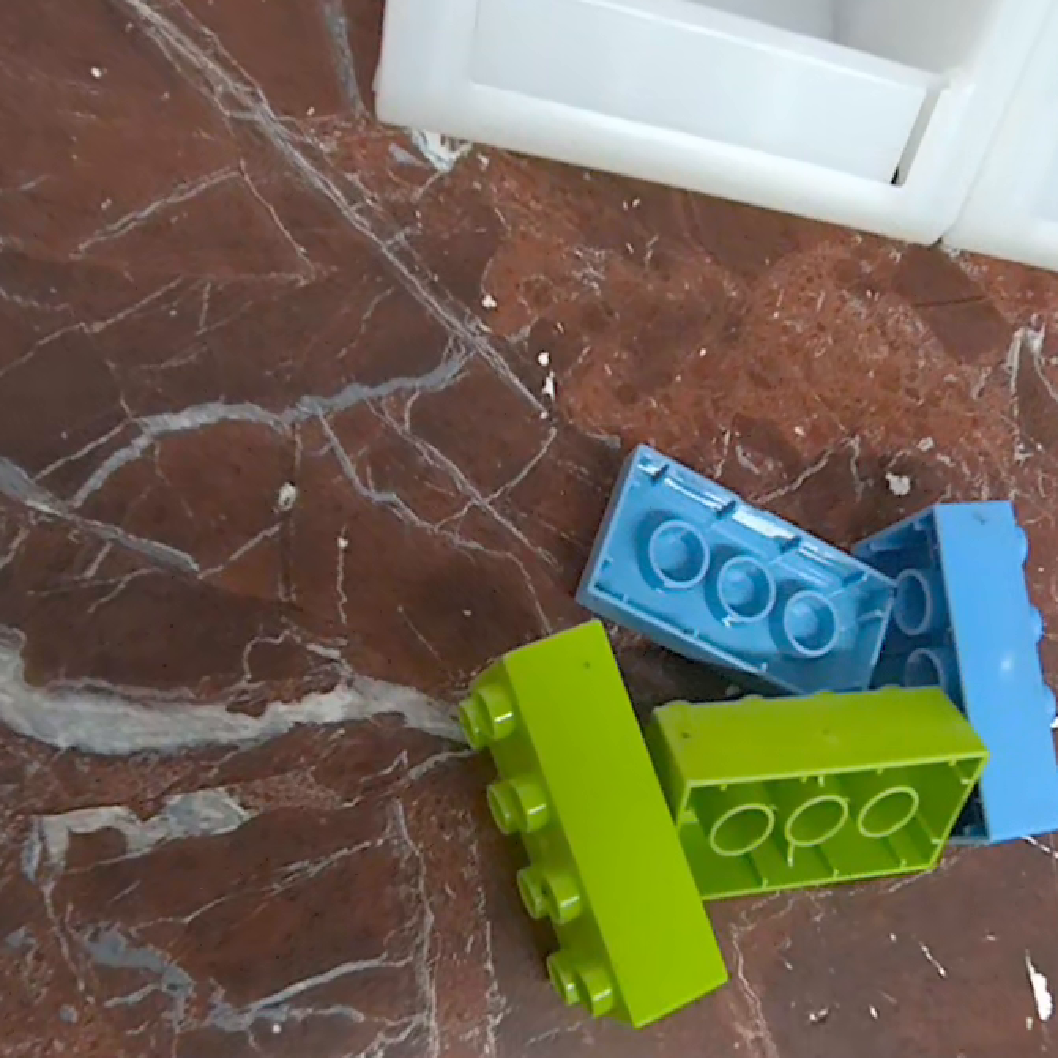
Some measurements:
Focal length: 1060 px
Viewed in portrait after a clockwise quarter-turn, does the blue studded plastic brick at x=710, y=574 lie toward the bottom or top?
[1] top [2] bottom
Answer: 2
If you scatter-plot the objects' pixel coordinates on matplotlib's default y-up axes without inverting them, which of the blue studded plastic brick at x=710, y=574 or the lime green lego at x=573, y=797 is plotted higher?
[1] the blue studded plastic brick [2] the lime green lego
Answer: 2
